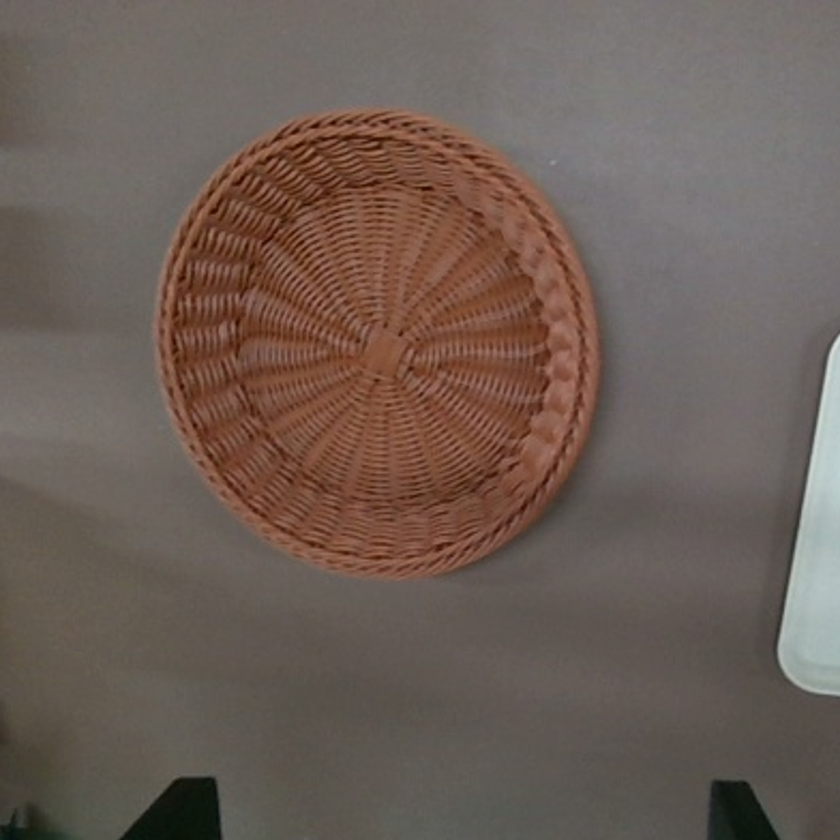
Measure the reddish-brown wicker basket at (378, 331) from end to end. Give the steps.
True span ~ 28.8 cm
Edges: (378, 112), (378, 575)
Apparent span = 575 - 112 = 463 px
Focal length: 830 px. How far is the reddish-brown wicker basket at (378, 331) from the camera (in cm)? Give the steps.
Depth = focal length * true span / apparent span = 830 * 28.8 / 463 = 51.6 cm
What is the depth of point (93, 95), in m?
0.563
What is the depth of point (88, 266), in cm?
59.5
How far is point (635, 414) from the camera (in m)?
0.569
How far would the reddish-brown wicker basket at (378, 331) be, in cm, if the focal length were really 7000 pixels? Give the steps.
Depth = focal length * true span / apparent span = 7000 * 28.8 / 463 = 435.4 cm
